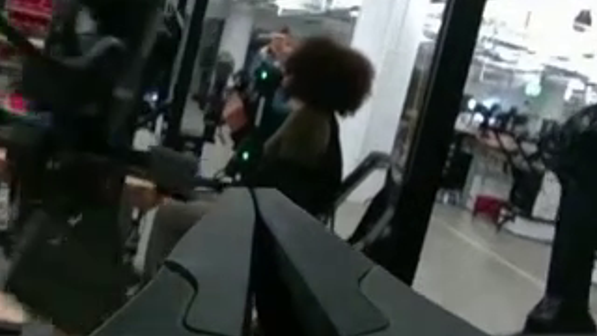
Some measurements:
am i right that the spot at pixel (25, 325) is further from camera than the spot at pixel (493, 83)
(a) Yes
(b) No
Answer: (b)
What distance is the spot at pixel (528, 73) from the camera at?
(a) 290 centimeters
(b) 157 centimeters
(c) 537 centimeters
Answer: (c)
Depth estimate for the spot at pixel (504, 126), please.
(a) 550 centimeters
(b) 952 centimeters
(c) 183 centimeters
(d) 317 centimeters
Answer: (a)
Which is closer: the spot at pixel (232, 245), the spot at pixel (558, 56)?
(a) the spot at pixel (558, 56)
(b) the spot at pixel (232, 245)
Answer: (b)
